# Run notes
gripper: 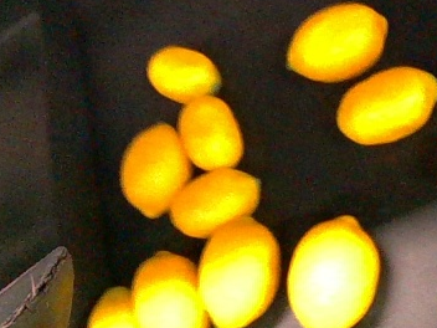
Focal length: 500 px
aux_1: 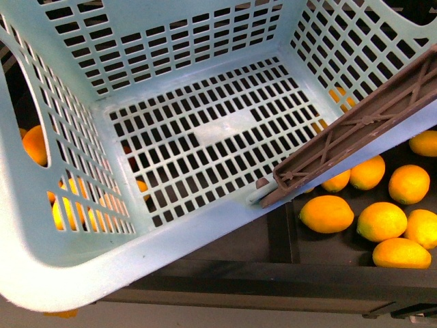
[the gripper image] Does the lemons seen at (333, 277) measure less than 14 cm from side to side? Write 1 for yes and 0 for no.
1
